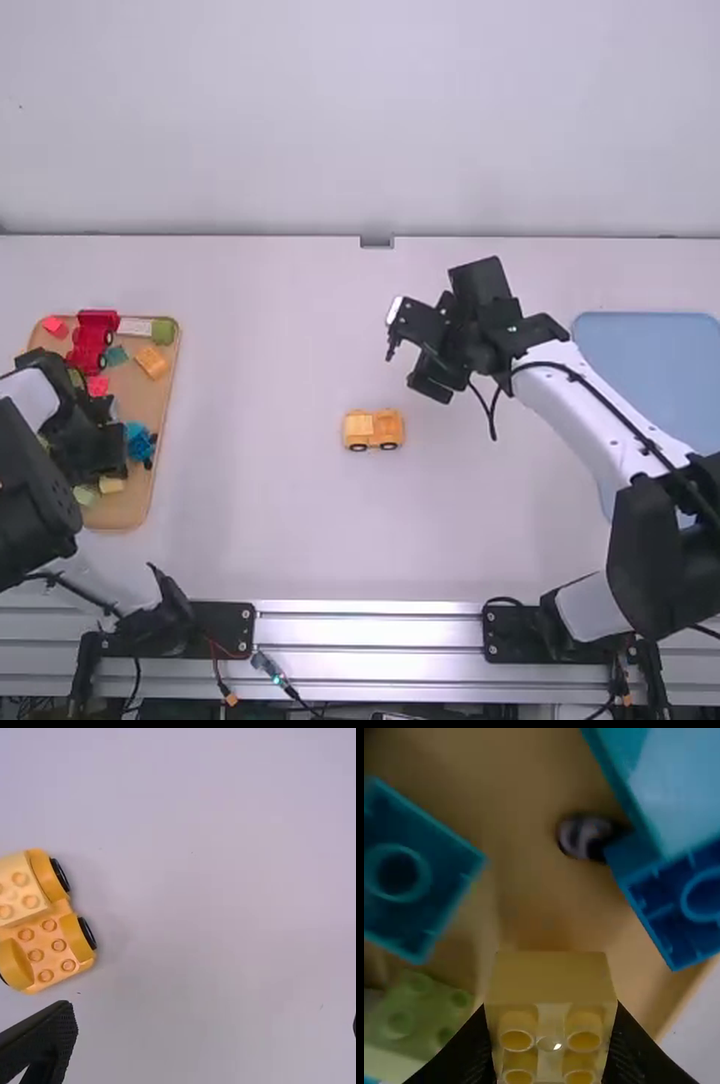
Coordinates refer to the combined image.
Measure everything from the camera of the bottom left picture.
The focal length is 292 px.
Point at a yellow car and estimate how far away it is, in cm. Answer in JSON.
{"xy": [35, 921], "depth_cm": 20.2}
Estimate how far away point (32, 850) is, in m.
0.206
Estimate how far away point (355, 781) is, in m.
0.325
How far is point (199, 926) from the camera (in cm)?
25.7
